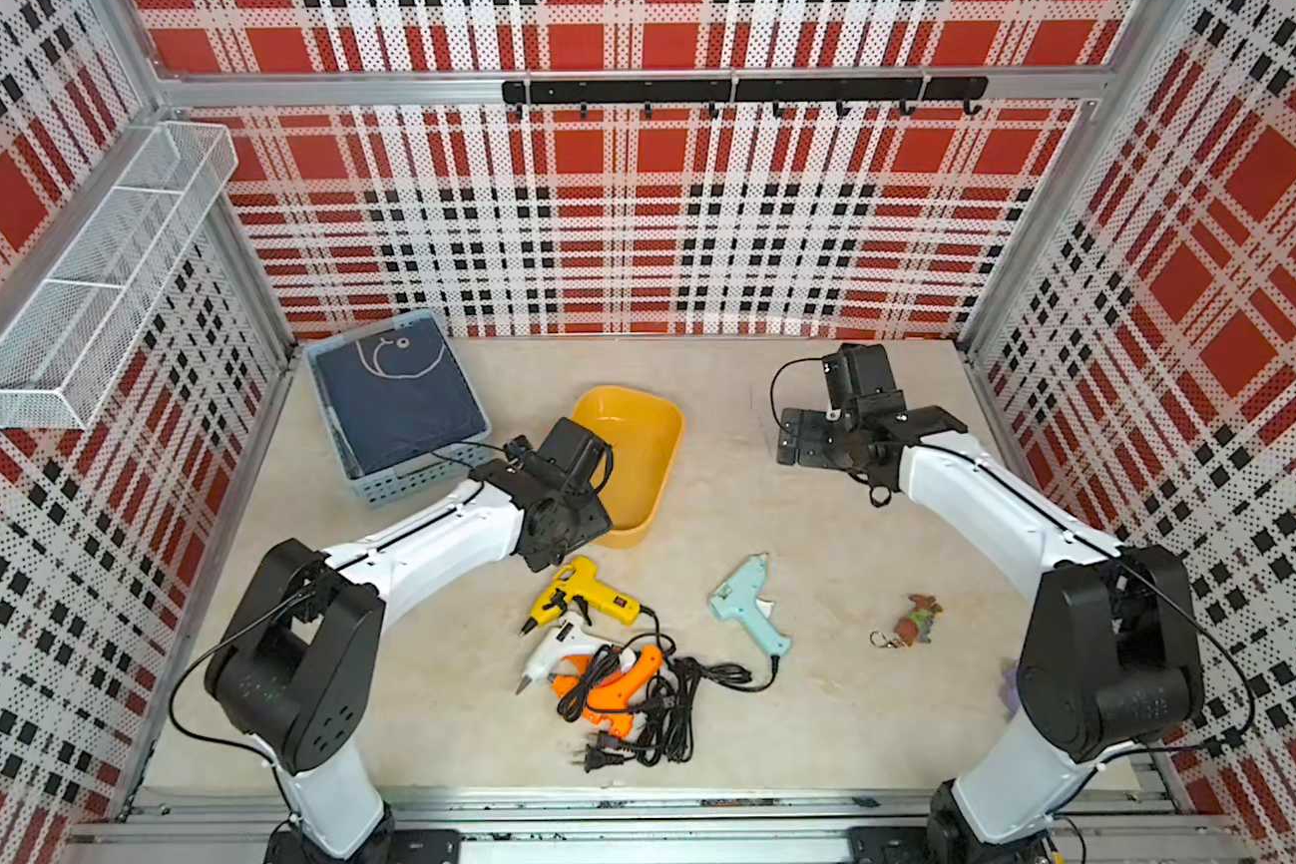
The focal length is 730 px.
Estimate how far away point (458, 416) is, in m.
1.057
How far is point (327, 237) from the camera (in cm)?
112.3
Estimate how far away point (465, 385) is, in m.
1.075
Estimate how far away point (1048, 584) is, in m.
0.471
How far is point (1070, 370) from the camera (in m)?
1.042
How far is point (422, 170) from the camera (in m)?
1.032
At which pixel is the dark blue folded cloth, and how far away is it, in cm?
(394, 395), 108.2 cm
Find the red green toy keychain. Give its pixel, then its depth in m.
(915, 627), 0.904 m
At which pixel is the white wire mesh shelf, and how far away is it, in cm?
(56, 365), 69.5 cm
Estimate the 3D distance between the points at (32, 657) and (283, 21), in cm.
74.9
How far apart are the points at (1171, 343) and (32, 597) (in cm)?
127.0
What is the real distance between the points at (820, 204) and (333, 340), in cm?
77.5
